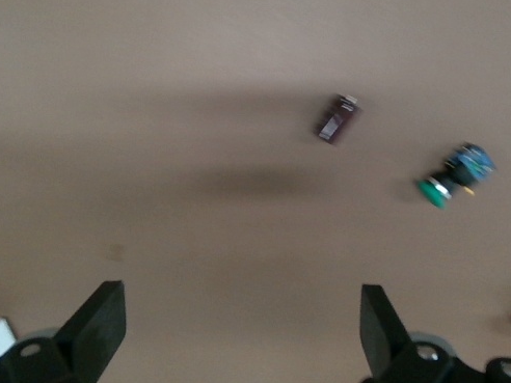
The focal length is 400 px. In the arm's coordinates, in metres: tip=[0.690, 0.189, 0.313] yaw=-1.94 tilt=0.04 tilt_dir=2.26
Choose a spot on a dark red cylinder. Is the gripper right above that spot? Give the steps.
Dark red cylinder: pixel (338, 117)
Spot straight below the gripper: (266, 156)
Error right in the image ≈ 0.080 m
Error up in the image ≈ 0.047 m
Image right, in the arm's axes = (cos(yaw), sin(yaw)) = (cos(-1.94), sin(-1.94)) = (-0.361, -0.933)
Image up, in the arm's axes = (-sin(yaw), cos(yaw)) = (0.933, -0.361)
Move = error right × image right + error up × image up = 0.080 × (-0.361, -0.933) + 0.047 × (0.933, -0.361) = (0.015, -0.092) m
Goal = tip + move = (0.690, 0.189) + (0.015, -0.092) = (0.705, 0.097) m
Distance to move = √(0.015² + (-0.092)²) = 0.093 m
Lined up (within 0.02 m)? 0.093 ≥ 0.02, so no
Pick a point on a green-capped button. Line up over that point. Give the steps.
Green-capped button: pixel (452, 176)
Spot straight below the gripper: (266, 156)
Error right in the image ≈ 0.212 m
Error up in the image ≈ -0.022 m
Image right, in the arm's axes = (cos(yaw), sin(yaw)) = (cos(-1.94), sin(-1.94)) = (-0.361, -0.933)
Image up, in the arm's axes = (-sin(yaw), cos(yaw)) = (0.933, -0.361)
Move = error right × image right + error up × image up = 0.212 × (-0.361, -0.933) + (-0.022) × (0.933, -0.361) = (-0.097, -0.190) m
Goal = tip + move = (0.690, 0.189) + (-0.097, -0.190) = (0.593, -0.001) m
Distance to move = √((-0.097)² + (-0.190)²) = 0.213 m
Lined up before the move (within 0.02 m)? 0.213 ≥ 0.02, so no
